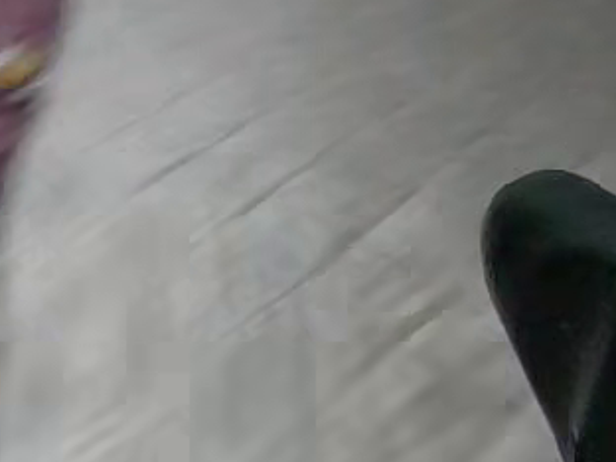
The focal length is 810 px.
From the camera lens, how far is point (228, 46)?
96.5 centimetres

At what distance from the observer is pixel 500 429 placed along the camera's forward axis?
0.566m

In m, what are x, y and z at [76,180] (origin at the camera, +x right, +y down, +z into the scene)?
(-0.222, -0.047, 0.746)

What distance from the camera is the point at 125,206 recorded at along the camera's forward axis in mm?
721

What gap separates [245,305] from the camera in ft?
2.090

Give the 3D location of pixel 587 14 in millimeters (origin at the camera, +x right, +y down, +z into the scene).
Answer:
(359, -282, 1086)

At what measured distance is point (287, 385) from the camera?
0.578m

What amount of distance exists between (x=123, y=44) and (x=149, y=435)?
0.565m

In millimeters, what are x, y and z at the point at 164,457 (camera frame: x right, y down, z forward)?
(-94, 148, 525)

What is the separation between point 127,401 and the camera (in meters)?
0.555

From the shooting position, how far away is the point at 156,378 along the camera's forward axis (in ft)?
1.884

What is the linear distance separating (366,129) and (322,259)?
21.0 cm

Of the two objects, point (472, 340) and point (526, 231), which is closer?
point (526, 231)

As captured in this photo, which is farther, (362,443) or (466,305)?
(466,305)

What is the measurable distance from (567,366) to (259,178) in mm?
684

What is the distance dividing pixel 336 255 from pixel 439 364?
5.19 inches

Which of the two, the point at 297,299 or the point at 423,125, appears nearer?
the point at 297,299

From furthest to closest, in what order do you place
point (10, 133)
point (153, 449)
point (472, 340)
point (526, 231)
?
point (10, 133) > point (472, 340) > point (153, 449) > point (526, 231)

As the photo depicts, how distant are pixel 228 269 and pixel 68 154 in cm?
23.1

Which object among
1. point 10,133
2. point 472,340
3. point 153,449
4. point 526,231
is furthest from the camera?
point 10,133

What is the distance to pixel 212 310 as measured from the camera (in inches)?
24.74

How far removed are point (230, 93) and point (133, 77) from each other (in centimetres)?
11.6

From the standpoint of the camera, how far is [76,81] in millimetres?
882
